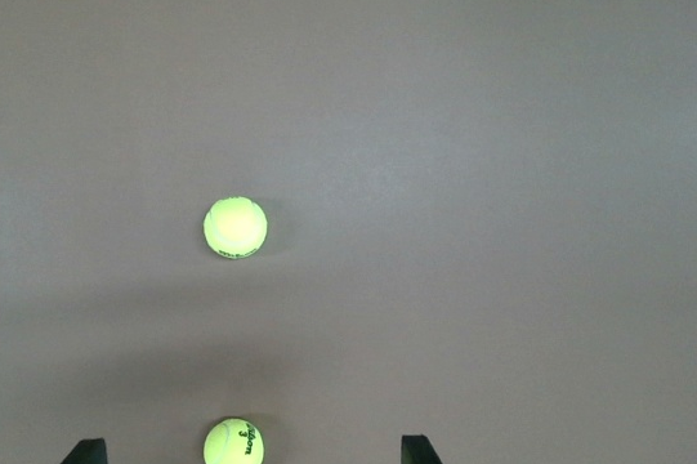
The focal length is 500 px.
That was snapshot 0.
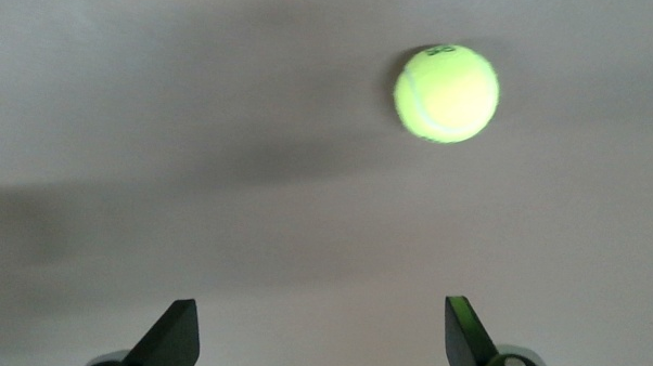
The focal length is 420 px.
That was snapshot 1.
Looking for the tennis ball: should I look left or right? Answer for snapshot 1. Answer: right
